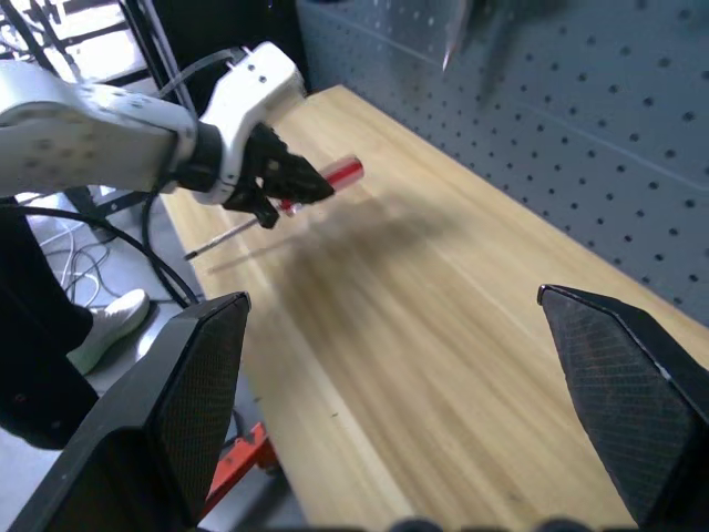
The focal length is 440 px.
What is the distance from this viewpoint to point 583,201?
0.338m

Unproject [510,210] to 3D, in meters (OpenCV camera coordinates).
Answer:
(0.148, -0.053, 0.399)

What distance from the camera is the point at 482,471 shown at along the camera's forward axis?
0.256 meters

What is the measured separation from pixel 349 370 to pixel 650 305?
222 mm

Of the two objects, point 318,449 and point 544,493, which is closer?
point 544,493

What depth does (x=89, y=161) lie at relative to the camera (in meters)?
0.254

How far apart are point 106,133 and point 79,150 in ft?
0.058

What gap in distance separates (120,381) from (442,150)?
17.64 inches

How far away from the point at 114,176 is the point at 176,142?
4.4 cm

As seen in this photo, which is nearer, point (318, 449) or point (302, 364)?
point (318, 449)

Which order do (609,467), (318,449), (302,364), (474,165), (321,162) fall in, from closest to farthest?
1. (609,467)
2. (318,449)
3. (302,364)
4. (474,165)
5. (321,162)

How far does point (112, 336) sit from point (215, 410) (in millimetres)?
1307

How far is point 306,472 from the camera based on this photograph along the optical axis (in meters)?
0.269

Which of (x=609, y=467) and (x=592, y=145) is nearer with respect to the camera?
(x=609, y=467)

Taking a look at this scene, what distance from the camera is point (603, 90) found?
28.4 centimetres

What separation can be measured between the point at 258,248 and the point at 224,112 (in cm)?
13.8

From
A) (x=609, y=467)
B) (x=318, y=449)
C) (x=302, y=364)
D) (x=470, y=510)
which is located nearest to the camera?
(x=609, y=467)

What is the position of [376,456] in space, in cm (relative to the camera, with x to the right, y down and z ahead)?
(1.7, 11.7, 27.0)

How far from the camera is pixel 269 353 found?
0.331 m

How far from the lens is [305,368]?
0.318 metres

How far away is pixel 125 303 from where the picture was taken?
1.271m

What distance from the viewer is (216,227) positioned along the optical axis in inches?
17.34

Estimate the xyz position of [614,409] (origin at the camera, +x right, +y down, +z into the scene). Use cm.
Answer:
(4.7, 2.5, 7.7)
